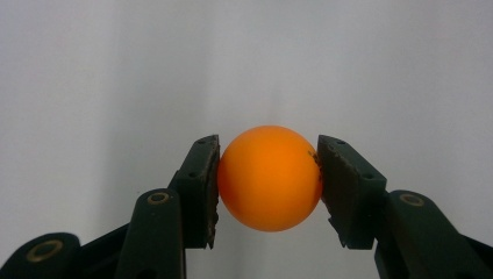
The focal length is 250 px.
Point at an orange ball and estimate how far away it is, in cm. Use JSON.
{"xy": [269, 178], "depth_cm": 7.3}
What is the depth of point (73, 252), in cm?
5.1
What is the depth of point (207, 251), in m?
0.17
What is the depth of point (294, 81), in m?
0.17
